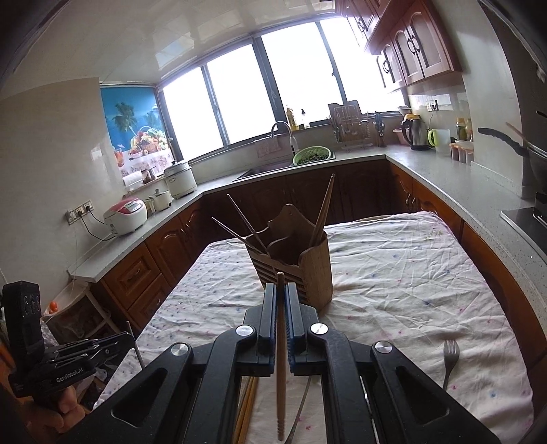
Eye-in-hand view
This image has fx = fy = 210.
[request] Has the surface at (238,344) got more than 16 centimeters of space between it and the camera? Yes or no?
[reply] no
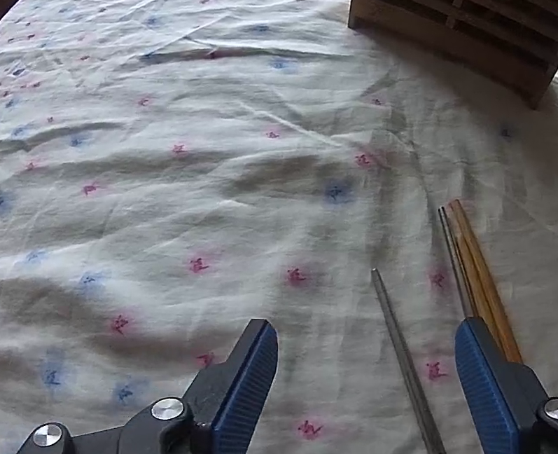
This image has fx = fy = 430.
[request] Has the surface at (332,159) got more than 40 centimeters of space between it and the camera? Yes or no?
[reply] no
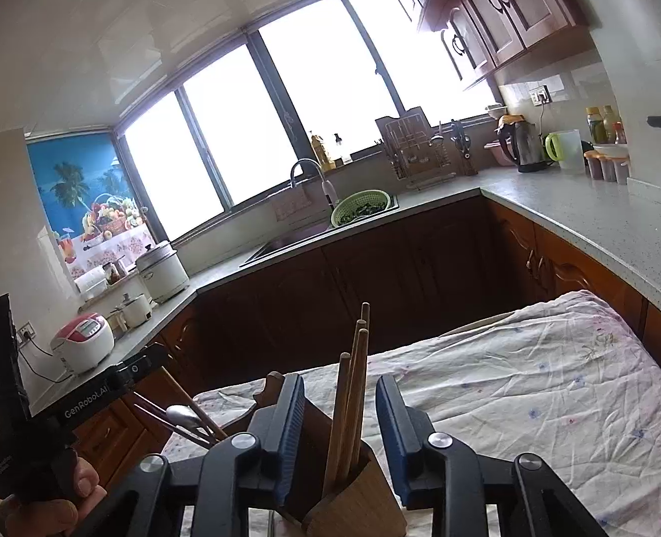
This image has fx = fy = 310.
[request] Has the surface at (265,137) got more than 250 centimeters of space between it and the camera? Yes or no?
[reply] no
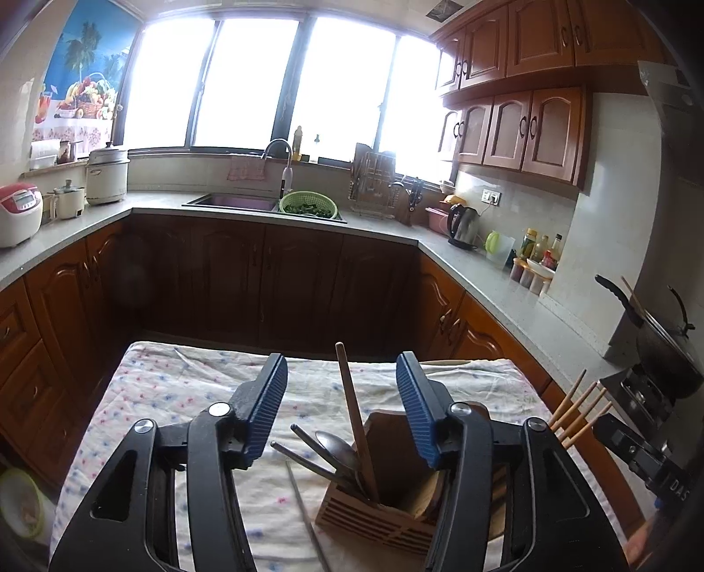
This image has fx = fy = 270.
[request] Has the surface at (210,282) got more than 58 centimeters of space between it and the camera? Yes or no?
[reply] yes
